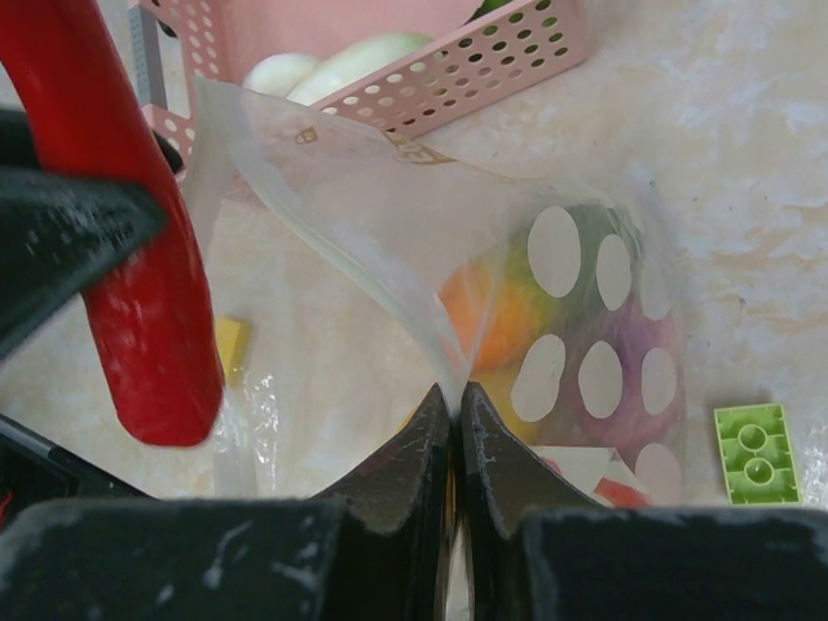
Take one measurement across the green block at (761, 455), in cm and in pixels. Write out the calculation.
Physical span ~ 3.2 cm
Opposite edges: (722, 462), (790, 450)
Apparent span = sqrt((790 - 722)**2 + (462 - 450)**2) = 69 px
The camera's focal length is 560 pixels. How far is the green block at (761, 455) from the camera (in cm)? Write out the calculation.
Depth = focal length * physical span / apparent span = 560 * 3.2 / 69 = 26.0 cm
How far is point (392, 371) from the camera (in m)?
0.369
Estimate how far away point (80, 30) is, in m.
0.102
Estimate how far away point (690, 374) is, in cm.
30.5
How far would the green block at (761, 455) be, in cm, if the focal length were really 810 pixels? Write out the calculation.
Depth = focal length * physical span / apparent span = 810 * 3.2 / 69 = 37.6 cm
